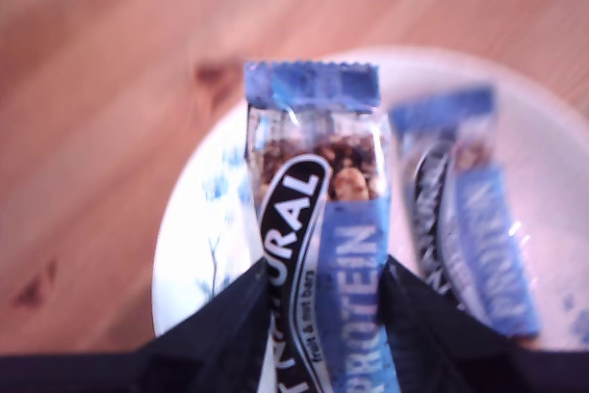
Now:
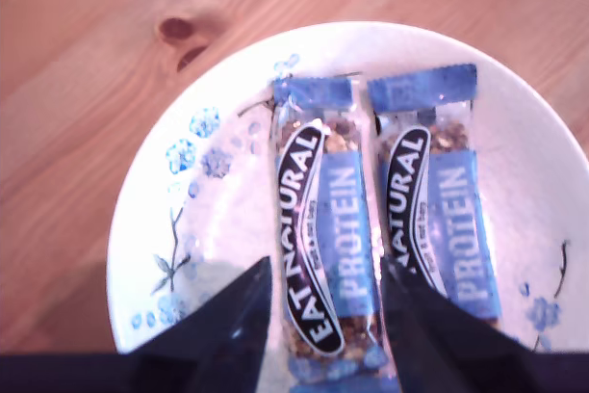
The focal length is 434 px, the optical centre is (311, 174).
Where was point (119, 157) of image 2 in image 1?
[162, 191]
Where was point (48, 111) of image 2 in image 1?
[99, 153]
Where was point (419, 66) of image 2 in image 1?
[438, 86]
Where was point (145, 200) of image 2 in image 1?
[185, 229]
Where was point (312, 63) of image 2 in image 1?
hidden
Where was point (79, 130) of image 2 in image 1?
[126, 169]
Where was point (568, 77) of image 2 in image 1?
out of view
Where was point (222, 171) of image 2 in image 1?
hidden
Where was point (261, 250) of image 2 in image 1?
hidden
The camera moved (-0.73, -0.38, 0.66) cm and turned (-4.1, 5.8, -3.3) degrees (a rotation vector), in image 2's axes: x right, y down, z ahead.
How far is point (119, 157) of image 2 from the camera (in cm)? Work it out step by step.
Match in image 1: (162, 191)
Lens distortion: small
With the camera's turn undone = (162, 191) rotated by (4.1, -5.8, 3.3) degrees = (111, 150)
Disparity in x = 111 − 119 = -8 px, too small to triangulate
Depth ≈ 20.6 cm
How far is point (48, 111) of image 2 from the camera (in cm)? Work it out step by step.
Match in image 1: (99, 153)
Lens distortion: small
With the camera's turn undone = (99, 153) rotated by (4.1, -5.8, 3.3) degrees = (42, 105)
Disparity in x = 42 − 48 = -6 px, too small to triangulate
Depth ≈ 21.0 cm
